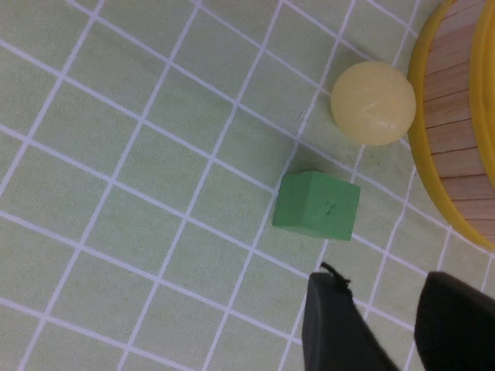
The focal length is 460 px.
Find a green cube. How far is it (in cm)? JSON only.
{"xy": [315, 206], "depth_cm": 26.7}
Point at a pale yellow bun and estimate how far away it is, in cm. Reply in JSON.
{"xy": [373, 103], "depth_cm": 28.9}
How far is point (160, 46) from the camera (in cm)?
27.4
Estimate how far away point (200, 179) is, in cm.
27.8
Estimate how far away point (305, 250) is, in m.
0.303
